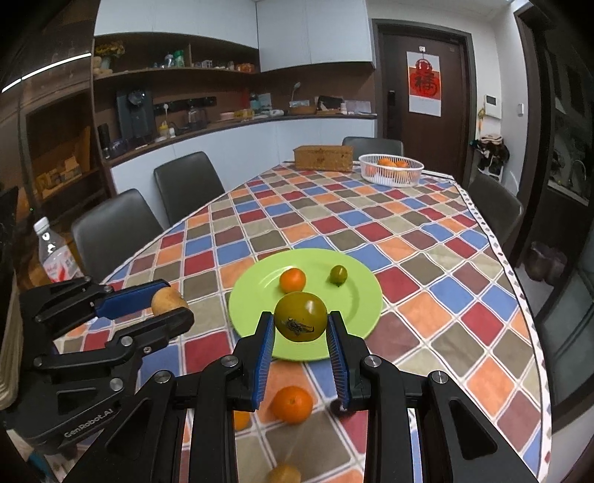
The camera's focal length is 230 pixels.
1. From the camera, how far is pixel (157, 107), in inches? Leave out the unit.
44.4
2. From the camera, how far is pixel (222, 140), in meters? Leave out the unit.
1.332
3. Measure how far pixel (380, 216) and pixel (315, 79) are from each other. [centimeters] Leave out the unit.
199.8
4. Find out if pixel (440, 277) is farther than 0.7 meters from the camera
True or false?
false
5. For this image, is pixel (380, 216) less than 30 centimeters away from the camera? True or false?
false
